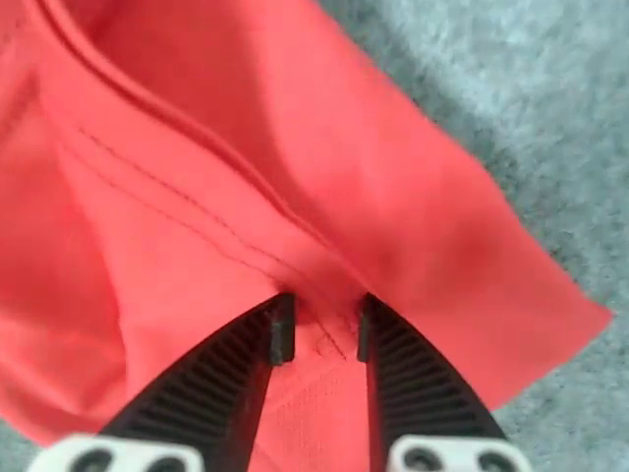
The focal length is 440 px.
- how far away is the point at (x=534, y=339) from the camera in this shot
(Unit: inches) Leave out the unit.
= 5
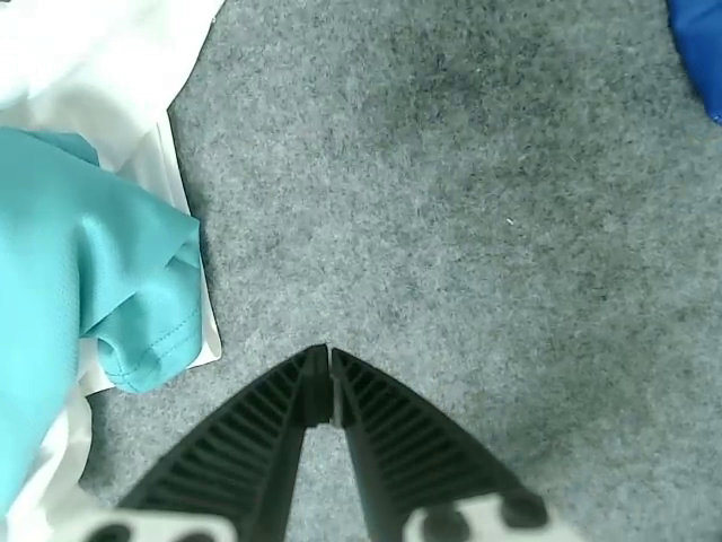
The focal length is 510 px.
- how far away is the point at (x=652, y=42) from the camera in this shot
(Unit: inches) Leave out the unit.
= 8
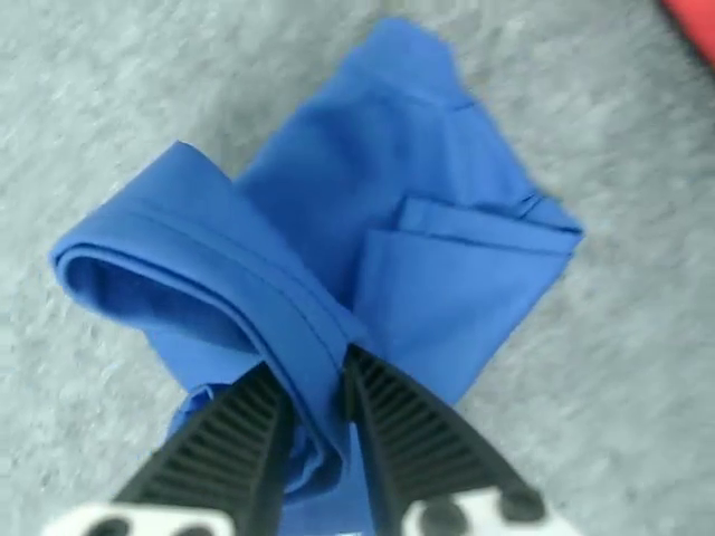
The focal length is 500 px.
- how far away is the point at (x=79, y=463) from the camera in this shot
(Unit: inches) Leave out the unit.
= 10
